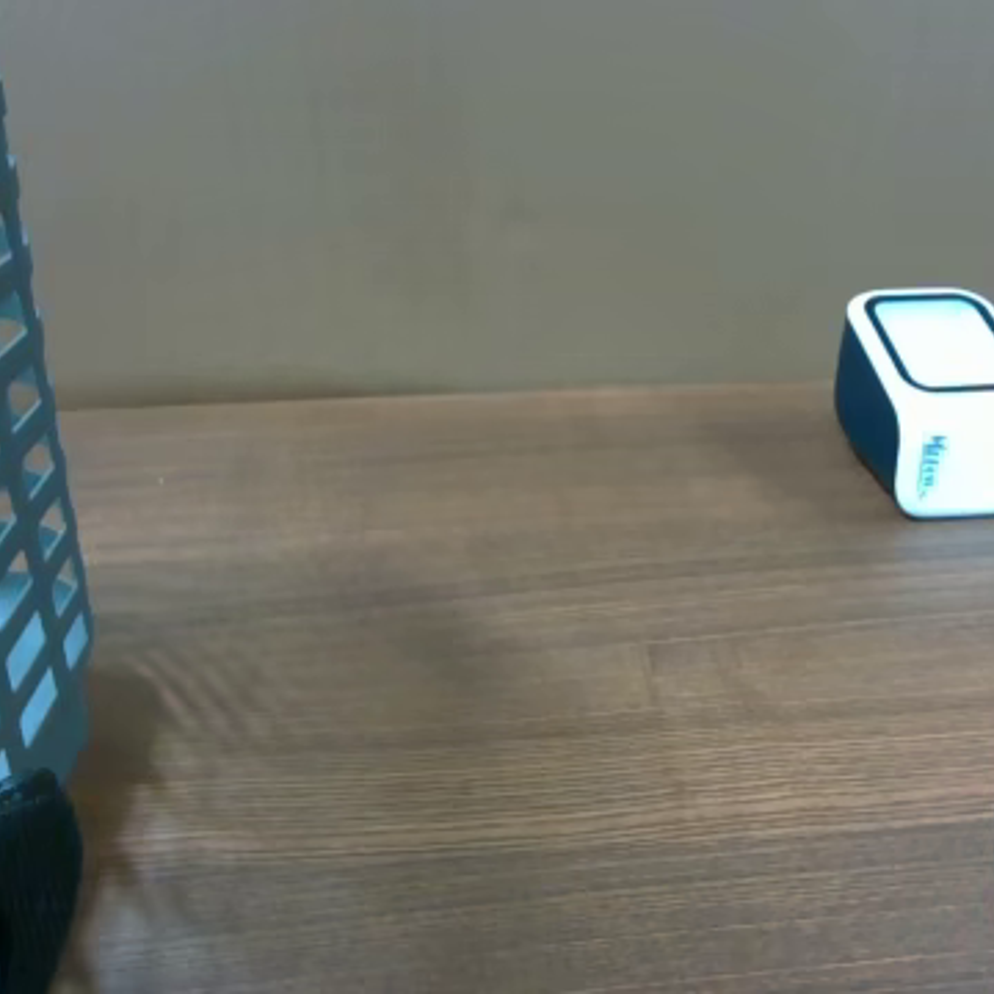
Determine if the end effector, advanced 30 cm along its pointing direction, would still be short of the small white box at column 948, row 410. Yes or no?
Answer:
Yes.
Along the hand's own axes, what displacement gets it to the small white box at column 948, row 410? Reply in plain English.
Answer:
You'd move 20.1 cm to the right, 8.5 cm down and 35.3 cm forward.
